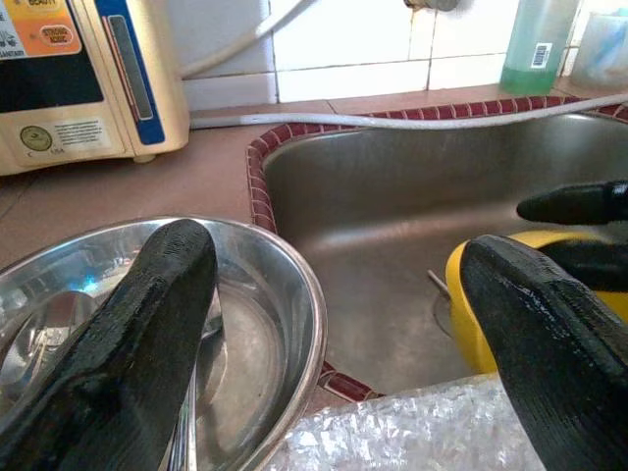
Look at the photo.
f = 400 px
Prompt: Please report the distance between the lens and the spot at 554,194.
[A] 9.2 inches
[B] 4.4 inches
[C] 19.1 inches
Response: A

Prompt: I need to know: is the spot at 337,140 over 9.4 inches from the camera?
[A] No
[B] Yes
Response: B

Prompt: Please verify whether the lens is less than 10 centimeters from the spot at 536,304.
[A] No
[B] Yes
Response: B

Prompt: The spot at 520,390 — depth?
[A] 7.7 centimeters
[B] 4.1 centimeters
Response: A

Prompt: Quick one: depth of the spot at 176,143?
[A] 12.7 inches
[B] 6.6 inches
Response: A

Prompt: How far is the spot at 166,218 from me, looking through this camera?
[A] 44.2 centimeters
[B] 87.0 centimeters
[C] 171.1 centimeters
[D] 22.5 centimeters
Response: D

